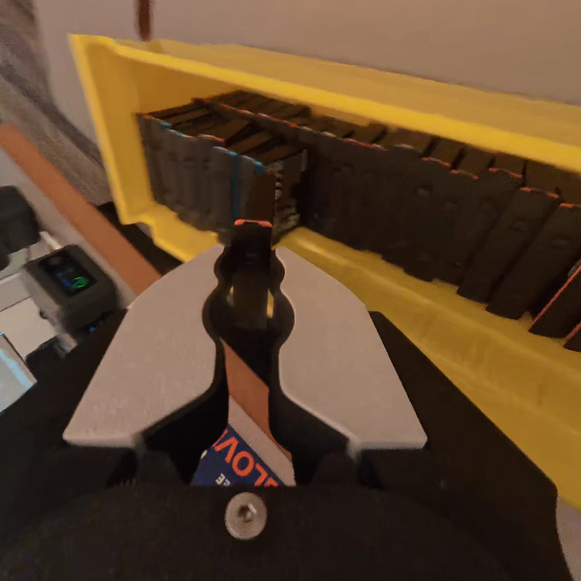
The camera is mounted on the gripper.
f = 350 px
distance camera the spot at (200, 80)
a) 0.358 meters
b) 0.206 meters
b) 0.206 meters
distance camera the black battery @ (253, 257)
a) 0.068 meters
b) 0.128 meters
b) 0.128 meters
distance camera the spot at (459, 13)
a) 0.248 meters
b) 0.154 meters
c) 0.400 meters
b) 0.154 meters
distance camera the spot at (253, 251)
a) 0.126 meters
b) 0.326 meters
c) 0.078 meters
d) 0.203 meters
a) 0.126 meters
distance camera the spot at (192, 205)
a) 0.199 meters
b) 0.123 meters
a) 0.199 meters
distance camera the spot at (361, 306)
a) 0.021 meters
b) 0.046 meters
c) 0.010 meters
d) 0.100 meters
d) 0.100 meters
